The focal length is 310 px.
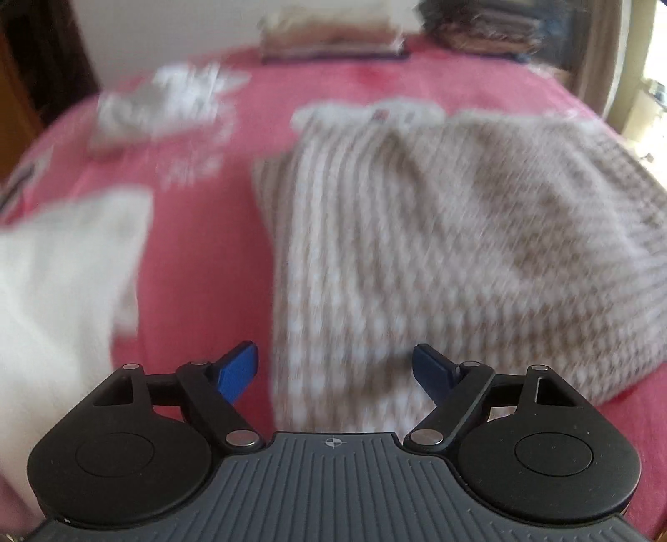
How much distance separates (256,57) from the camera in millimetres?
513

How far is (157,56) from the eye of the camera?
110.1 centimetres

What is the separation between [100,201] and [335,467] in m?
0.30

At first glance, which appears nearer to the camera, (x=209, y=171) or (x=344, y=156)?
(x=344, y=156)

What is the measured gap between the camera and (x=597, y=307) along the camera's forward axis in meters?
0.14

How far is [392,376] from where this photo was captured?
13.9cm

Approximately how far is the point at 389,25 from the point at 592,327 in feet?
1.77

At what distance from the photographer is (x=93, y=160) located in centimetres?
33.0

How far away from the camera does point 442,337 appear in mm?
145

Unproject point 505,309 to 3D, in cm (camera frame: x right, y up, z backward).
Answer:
(9.3, -2.0, -15.0)

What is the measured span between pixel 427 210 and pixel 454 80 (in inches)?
14.68

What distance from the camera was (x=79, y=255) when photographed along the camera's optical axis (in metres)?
0.18

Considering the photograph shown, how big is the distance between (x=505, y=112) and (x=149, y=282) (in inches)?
17.91

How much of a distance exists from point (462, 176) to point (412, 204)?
0.05 meters

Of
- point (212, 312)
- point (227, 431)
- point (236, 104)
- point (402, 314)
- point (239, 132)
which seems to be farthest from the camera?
point (236, 104)

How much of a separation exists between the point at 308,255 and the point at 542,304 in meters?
0.14

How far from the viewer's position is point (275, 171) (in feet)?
0.75

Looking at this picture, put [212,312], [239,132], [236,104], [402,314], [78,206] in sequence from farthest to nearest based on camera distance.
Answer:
[236,104]
[239,132]
[78,206]
[212,312]
[402,314]

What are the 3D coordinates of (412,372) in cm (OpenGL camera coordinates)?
(3.7, -4.7, -14.0)

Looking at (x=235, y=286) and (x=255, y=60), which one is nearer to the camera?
(x=235, y=286)

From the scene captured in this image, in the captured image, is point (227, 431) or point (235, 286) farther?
point (235, 286)

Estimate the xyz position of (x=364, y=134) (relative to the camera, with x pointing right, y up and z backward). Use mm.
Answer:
(25, 111, -233)

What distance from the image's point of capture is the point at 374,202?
19.0 centimetres
